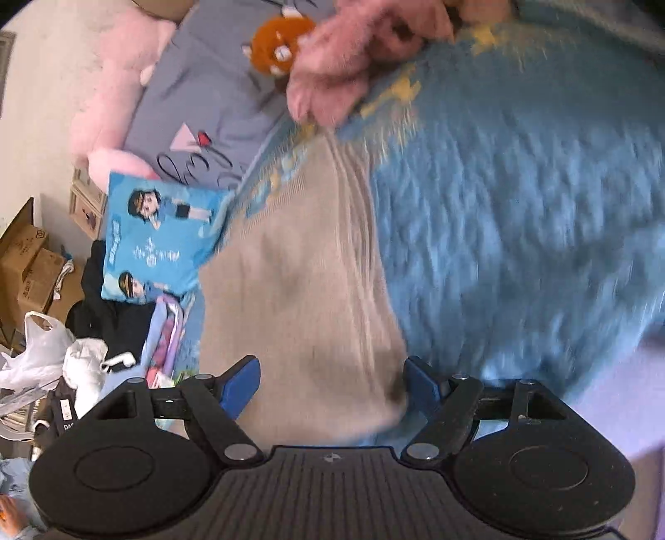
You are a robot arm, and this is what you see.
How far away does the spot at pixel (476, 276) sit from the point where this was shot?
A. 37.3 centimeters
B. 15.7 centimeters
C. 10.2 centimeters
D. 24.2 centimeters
B
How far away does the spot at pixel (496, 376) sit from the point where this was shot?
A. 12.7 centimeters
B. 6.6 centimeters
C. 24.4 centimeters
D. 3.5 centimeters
A
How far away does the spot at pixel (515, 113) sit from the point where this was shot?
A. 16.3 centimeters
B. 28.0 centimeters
A
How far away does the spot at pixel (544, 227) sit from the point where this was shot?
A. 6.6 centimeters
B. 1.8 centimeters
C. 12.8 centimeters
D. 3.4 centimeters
C
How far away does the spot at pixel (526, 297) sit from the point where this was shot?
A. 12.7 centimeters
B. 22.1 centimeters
A
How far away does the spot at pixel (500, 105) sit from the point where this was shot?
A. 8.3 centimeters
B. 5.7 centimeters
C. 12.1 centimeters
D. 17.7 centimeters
D
